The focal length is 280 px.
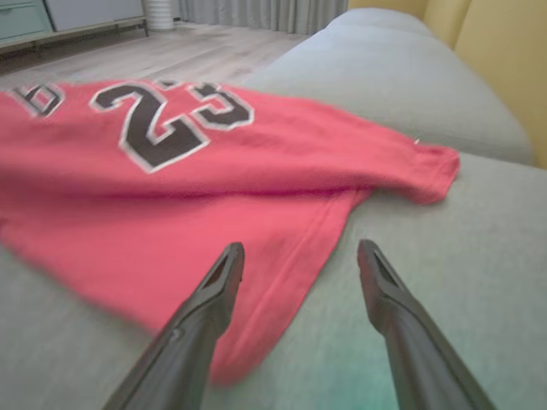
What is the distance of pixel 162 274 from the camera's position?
0.14 metres

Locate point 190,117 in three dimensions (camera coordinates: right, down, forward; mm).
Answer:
(-55, -59, 198)

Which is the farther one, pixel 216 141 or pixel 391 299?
pixel 216 141

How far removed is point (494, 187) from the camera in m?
0.23

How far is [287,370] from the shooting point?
109 millimetres

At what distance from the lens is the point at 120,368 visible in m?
0.11

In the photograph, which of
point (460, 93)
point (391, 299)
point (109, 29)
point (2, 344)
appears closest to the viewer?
point (391, 299)

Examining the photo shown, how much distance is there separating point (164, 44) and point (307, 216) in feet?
9.08

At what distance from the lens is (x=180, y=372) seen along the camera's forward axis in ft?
0.20

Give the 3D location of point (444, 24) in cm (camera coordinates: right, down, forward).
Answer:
(81.5, -86.3, 131.1)

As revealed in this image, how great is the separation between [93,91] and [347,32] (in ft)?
3.37

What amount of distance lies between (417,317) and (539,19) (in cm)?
82.3

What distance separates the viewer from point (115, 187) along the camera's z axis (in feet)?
0.56

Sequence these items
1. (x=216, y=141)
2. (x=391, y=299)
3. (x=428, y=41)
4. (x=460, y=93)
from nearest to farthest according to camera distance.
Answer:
1. (x=391, y=299)
2. (x=216, y=141)
3. (x=460, y=93)
4. (x=428, y=41)

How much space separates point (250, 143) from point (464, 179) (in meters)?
0.19

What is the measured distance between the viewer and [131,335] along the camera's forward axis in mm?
121

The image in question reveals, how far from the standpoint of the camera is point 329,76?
0.54 meters

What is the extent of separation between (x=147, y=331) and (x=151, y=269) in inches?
1.15

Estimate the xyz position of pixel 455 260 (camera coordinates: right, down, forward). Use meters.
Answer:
(0.107, 0.033, 0.155)

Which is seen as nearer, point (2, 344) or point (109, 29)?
point (2, 344)

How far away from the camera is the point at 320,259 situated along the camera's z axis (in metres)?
0.15

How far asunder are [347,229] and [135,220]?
0.12 metres

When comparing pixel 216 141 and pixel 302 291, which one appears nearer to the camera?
pixel 302 291
